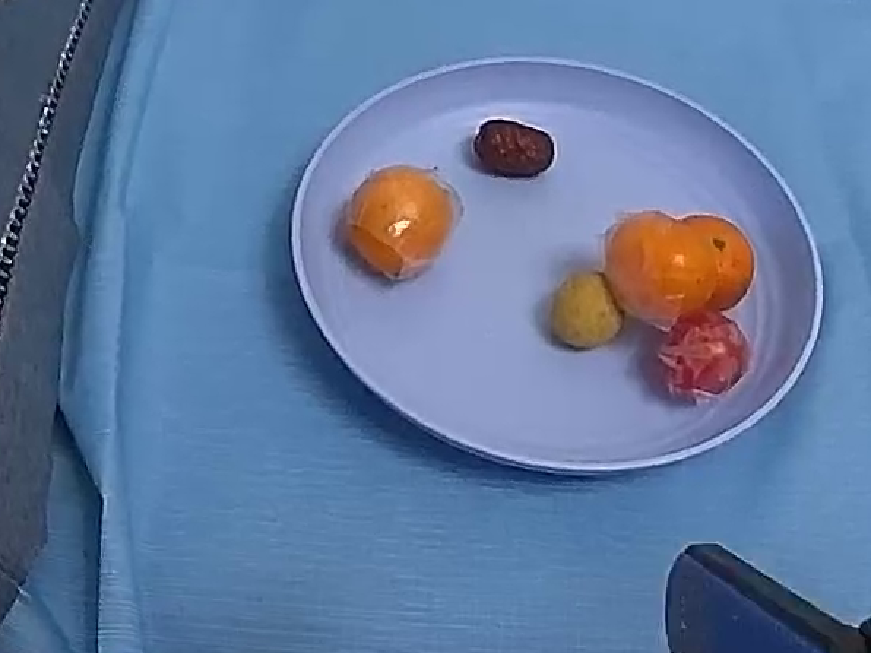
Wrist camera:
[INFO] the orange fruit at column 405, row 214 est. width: 1.6 in
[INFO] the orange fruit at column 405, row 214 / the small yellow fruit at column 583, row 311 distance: 2.9 in
